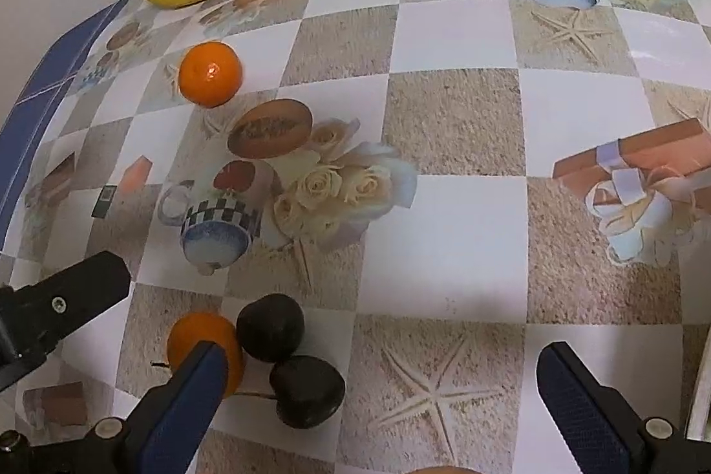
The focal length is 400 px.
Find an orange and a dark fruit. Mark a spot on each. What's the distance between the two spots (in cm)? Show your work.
Orange: pixel (211, 69), depth ~ 19.9 cm
Dark fruit: pixel (271, 326), depth ~ 14.0 cm
Offset in the image plane ~ 14.1 cm
Depth offset = 19.9 - 14.0 = 5.9 cm
Straight-line distance = sqrt(offset in the image plane**2 + depth offset**2) = sqrt(14.1**2 + 5.9**2) = 15.3 cm
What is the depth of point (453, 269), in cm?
15.3
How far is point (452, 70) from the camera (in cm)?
18.8
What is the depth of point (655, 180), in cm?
14.2
